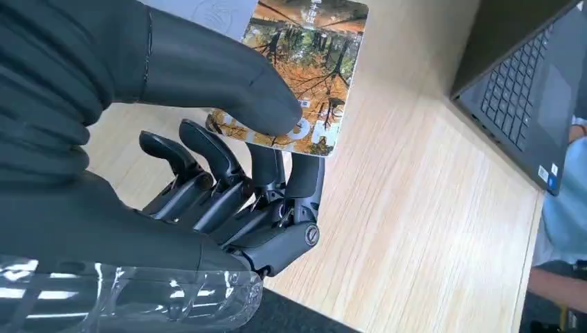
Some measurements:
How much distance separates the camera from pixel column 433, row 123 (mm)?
approximately 348 millimetres
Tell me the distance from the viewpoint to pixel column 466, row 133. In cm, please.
approximately 37.3 centimetres
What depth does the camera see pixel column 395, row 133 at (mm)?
approximately 321 millimetres
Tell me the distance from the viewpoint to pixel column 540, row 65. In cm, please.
approximately 44.1 centimetres
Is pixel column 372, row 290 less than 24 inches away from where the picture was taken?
yes
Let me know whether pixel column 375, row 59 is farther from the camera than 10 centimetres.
yes
